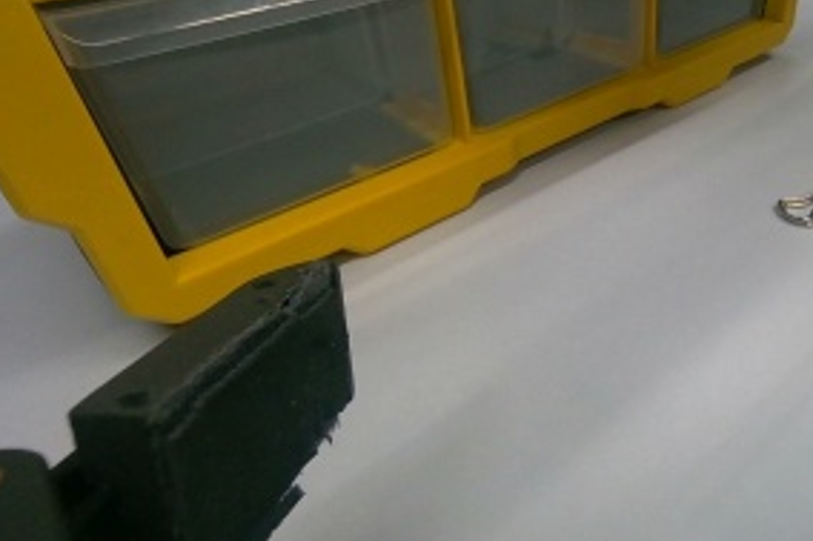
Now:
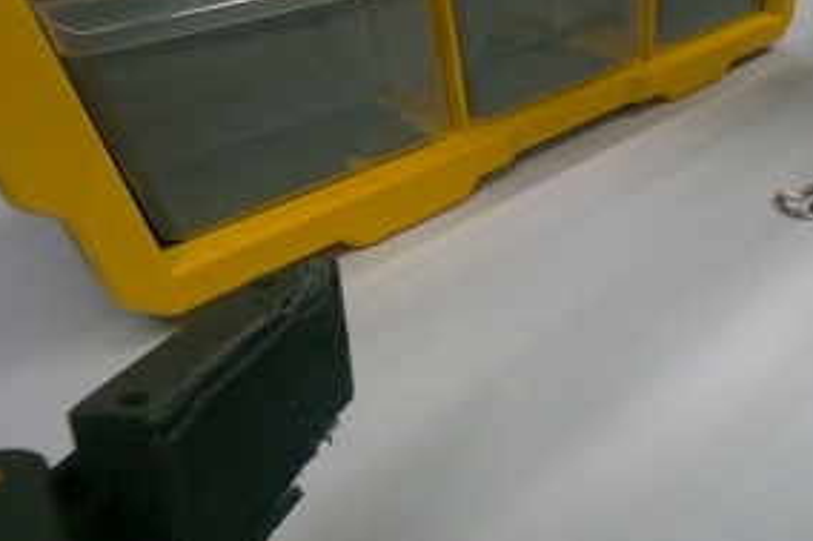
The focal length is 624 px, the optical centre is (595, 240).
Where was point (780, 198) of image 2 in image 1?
[781, 206]
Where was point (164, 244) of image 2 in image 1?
[169, 252]
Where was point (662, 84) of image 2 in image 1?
[664, 91]
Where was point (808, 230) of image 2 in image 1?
[809, 238]
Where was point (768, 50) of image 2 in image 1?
[769, 56]
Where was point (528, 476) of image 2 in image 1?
[530, 482]
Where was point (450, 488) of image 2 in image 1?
[453, 493]
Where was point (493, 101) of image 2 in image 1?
[495, 109]
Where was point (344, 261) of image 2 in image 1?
[347, 268]
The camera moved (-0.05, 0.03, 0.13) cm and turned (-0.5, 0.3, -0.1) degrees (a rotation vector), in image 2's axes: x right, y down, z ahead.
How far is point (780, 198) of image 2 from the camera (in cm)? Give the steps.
Match in image 1: (781, 206)
Lens distortion: small
With the camera's turn undone = (781, 206) rotated by (0.5, -0.3, 0.1) degrees = (778, 201)
Disparity in y = 201 − 198 = 3 px, too small to triangulate
Estimated depth ≈ 26.7 cm
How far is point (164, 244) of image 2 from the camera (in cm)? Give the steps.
Match in image 1: (169, 252)
Lens distortion: small
With the camera's turn undone = (169, 252) rotated by (0.5, -0.3, 0.1) degrees = (164, 246)
Disparity in y = 246 − 244 = 2 px, too small to triangulate
Estimated depth ≈ 20.2 cm
